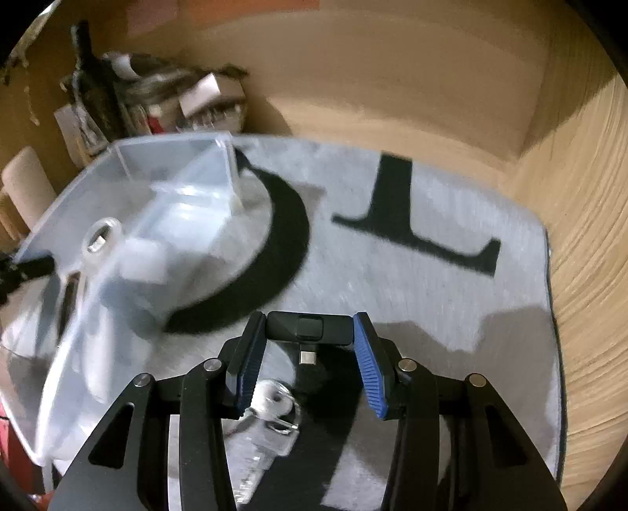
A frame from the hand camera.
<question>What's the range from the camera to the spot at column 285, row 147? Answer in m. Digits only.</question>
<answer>0.289</answer>
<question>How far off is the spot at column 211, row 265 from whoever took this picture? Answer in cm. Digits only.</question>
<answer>18.0</answer>
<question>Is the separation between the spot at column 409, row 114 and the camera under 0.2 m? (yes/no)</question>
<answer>no</answer>
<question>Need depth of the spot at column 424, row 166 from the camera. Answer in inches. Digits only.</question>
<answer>10.1</answer>
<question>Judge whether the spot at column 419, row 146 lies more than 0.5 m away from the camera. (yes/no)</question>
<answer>no</answer>
